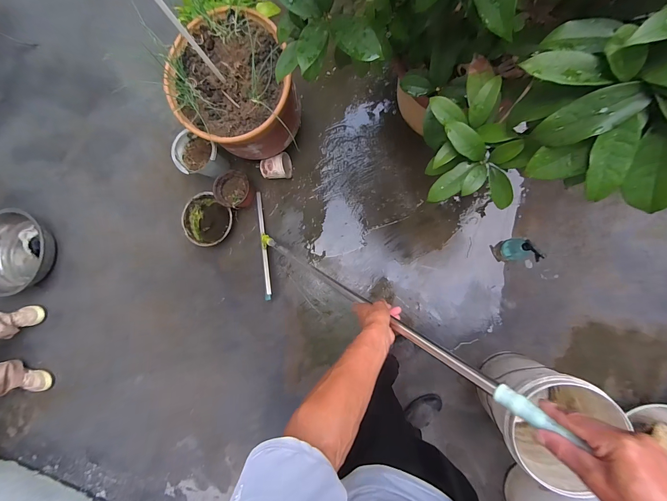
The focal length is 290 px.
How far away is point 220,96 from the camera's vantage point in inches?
40.94

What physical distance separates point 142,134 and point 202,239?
60.4 centimetres

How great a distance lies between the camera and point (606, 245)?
1.148 meters

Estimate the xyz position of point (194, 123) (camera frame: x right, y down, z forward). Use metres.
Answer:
(-0.485, -0.442, 1.009)

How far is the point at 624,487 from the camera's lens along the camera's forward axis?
0.833 ft

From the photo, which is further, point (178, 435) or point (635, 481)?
point (178, 435)

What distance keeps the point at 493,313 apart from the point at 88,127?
6.611ft

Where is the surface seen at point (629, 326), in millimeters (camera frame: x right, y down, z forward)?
(1164, 298, 1139)

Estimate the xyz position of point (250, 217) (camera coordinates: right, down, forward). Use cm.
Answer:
(-38.8, -15.3, 136.1)

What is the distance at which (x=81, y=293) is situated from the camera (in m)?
1.510

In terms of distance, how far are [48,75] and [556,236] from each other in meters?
2.528

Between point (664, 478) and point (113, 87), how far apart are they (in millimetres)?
1957

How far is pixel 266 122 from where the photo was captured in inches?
38.74

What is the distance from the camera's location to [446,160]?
353 millimetres

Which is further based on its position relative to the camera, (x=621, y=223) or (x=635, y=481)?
(x=621, y=223)

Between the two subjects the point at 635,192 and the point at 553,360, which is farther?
the point at 553,360

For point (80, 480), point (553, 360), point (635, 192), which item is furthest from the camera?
point (80, 480)

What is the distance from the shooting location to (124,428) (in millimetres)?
1374

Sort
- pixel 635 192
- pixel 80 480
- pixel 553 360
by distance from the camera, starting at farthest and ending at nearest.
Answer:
pixel 80 480, pixel 553 360, pixel 635 192

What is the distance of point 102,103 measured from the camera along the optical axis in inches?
54.00

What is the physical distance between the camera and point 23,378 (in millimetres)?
1358

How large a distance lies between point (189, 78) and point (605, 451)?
130.4 cm

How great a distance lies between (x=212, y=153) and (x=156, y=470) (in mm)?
1449
